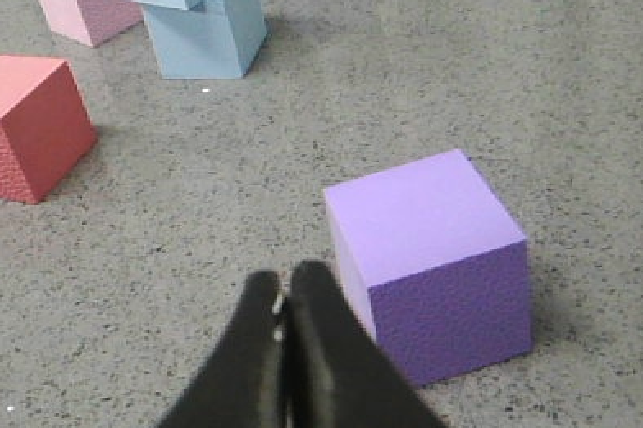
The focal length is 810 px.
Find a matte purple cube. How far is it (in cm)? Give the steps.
Position in the image: (430, 253)
Opposite edges: (404, 164), (466, 371)
Apparent size = √((466 − 404)² + (371 − 164)²) = 216 px
Real size ≈ 8.4 cm
Depth = focal length × real size / apparent size = 810 × 8.4 / 216 = 31.5 cm
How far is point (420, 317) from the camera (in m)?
0.30
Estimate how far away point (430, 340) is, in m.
0.30
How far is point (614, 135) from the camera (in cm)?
42.3
